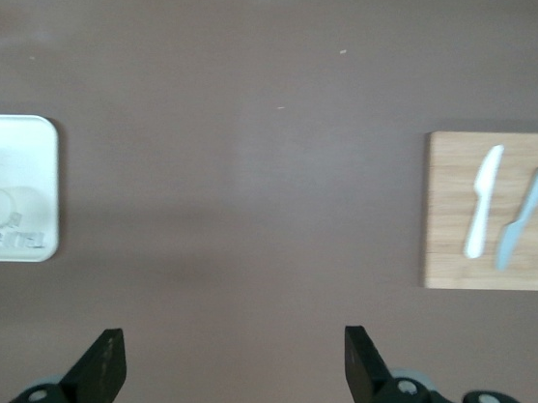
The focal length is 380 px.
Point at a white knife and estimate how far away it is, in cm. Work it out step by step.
Position in the image: (485, 177)
Edges: (470, 258), (492, 147)
Span in the image = √((492 − 470)² + (258 − 147)²) = 113 px
Actual span ≈ 17.1 cm
Distance from the camera = focal length × actual span ÷ span in the image = 380 × 17.1 ÷ 113 = 57.5 cm
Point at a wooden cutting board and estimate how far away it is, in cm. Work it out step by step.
Position in the image: (537, 268)
Edges: (494, 288), (497, 133)
Span in the image = √((497 − 494)² + (288 − 133)²) = 155 px
Actual span ≈ 23.5 cm
Distance from the camera = focal length × actual span ÷ span in the image = 380 × 23.5 ÷ 155 = 57.6 cm
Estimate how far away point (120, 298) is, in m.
0.576
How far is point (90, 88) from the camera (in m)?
0.563
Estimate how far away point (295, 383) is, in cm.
58.2
